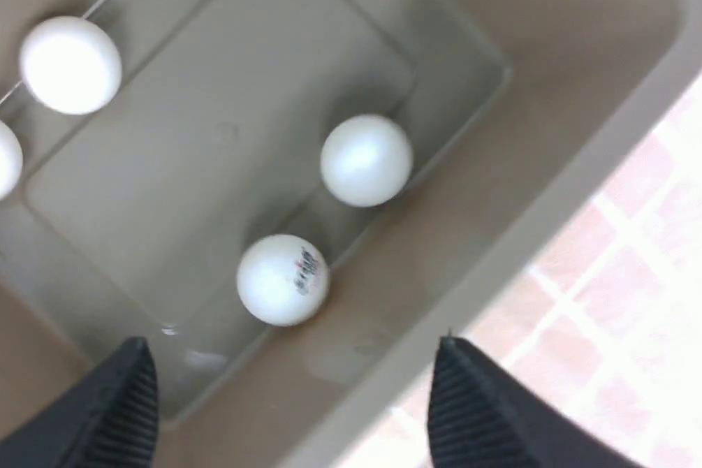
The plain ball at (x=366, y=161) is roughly 40 millimetres across.
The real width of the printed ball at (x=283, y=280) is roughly 40 millimetres.
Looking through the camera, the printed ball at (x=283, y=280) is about 263 millimetres away.
